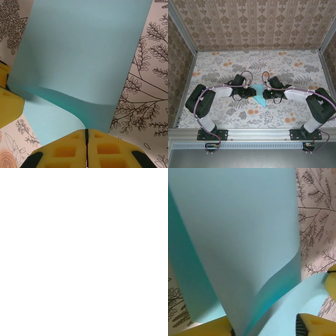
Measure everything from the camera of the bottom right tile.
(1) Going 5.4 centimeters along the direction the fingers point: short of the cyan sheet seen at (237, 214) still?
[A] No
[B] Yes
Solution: A
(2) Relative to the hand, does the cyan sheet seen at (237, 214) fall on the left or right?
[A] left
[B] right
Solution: A
